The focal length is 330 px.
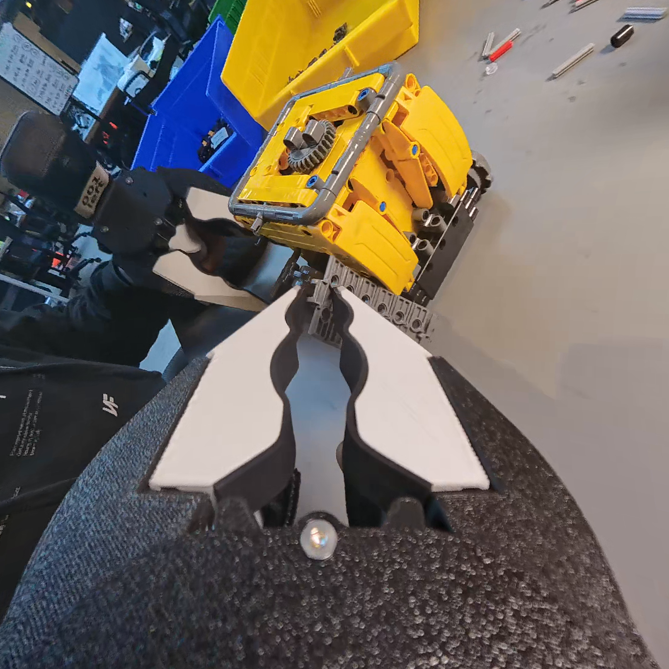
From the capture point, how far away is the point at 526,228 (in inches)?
7.93

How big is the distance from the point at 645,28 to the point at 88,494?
13.40 inches

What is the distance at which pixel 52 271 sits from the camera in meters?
4.022

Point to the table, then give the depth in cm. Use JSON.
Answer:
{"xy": [572, 174], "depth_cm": 19.6}

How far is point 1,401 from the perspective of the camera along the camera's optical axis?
247 mm

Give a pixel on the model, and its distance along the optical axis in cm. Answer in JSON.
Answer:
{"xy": [355, 192], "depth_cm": 16.3}

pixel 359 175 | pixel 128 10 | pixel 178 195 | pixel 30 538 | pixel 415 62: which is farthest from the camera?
pixel 128 10

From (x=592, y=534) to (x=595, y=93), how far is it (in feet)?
0.846

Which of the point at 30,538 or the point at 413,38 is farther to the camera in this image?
the point at 413,38

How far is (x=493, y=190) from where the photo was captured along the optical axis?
223mm

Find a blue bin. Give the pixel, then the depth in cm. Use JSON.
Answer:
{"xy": [192, 110], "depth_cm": 62.8}

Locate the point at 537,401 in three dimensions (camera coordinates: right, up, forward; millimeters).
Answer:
(99, -32, 169)

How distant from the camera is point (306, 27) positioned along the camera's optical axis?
19.94 inches

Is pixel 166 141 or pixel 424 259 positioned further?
pixel 166 141

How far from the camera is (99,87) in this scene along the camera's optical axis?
2157mm

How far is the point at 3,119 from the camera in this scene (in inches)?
179.59

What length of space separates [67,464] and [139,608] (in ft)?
0.851

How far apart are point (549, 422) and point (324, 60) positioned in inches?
15.24

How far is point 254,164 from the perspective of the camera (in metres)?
0.199

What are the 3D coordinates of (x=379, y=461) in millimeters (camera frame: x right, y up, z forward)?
(9, -26, 69)

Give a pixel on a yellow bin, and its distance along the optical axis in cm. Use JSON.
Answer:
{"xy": [325, 11], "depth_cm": 51.0}
